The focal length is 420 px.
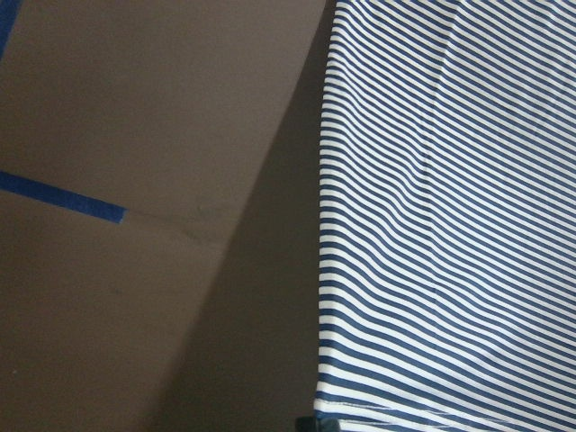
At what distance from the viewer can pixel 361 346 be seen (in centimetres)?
20.7

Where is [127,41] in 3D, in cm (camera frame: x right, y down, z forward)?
(-9.5, -10.4, 24.5)

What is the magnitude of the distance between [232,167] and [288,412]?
6.30 inches

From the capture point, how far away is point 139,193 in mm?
248

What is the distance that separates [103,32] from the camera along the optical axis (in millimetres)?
243

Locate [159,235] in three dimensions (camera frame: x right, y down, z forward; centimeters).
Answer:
(-7.7, 1.0, 25.1)

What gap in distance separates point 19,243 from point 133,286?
0.218ft

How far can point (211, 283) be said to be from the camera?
0.257m

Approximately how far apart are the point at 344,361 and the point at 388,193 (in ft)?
0.351

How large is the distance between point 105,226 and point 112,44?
10.6cm

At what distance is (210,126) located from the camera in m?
0.256

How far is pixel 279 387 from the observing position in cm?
26.7

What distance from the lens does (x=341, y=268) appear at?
21.3cm

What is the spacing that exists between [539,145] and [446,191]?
0.092 meters

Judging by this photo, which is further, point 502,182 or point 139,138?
point 502,182

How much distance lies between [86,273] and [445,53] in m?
0.275

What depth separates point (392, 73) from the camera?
0.282 metres

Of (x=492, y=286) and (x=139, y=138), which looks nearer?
(x=139, y=138)

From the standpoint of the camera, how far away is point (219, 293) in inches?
10.17

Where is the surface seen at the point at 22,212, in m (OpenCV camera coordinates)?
(-0.149, -0.003, 0.234)

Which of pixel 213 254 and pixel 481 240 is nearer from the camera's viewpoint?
pixel 213 254

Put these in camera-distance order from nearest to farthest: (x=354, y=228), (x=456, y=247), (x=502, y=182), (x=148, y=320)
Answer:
(x=354, y=228) → (x=148, y=320) → (x=456, y=247) → (x=502, y=182)

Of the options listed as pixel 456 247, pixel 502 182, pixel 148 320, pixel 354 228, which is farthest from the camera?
pixel 502 182
